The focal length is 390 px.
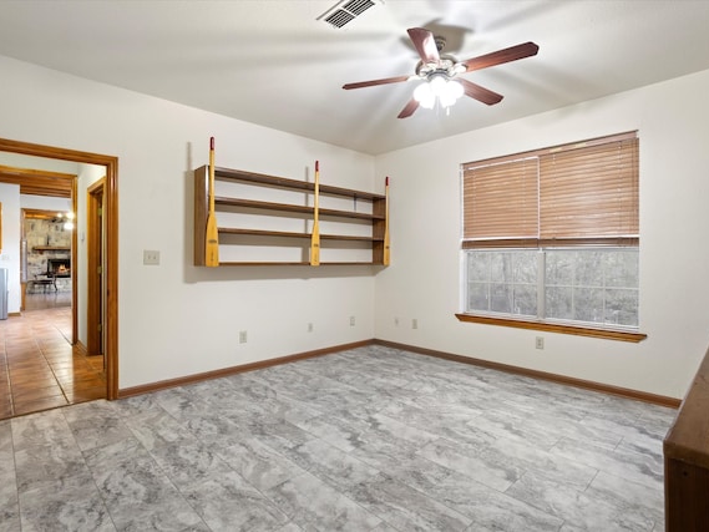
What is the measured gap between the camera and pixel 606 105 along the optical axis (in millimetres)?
3375

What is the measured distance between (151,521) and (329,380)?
6.95 feet

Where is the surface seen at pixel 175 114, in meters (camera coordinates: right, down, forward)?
(-1.64, -1.39, 3.67)

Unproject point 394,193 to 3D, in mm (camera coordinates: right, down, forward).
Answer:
(530, -946, 5142)

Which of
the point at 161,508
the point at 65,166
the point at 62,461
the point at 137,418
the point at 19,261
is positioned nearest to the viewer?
the point at 161,508

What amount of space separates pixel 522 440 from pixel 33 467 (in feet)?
9.55

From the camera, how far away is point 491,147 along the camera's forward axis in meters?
4.15

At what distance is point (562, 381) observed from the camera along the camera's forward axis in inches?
143

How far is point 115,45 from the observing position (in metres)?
2.69

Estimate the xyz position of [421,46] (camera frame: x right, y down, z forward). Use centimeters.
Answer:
(38, -122, 218)

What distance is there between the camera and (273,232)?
4.07m

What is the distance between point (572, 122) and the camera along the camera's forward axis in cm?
357

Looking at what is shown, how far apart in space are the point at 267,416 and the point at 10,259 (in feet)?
24.9

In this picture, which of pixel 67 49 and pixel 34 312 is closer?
pixel 67 49

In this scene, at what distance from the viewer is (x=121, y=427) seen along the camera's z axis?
9.13 ft

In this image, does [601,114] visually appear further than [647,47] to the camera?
Yes

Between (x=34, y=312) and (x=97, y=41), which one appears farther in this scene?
(x=34, y=312)

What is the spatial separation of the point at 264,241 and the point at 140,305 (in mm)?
1348

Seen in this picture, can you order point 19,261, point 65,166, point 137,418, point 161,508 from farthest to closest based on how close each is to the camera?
point 19,261, point 65,166, point 137,418, point 161,508

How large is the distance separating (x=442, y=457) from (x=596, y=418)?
1.37 m

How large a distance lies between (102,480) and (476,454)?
2.09 metres

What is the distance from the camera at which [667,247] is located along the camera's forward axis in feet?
10.1

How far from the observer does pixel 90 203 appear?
16.1 feet
